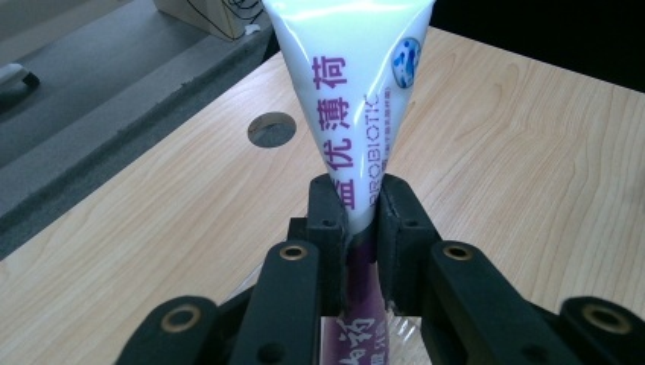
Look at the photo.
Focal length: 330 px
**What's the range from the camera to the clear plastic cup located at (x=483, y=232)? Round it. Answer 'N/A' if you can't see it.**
N/A

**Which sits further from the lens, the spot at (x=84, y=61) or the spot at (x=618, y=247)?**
The spot at (x=84, y=61)

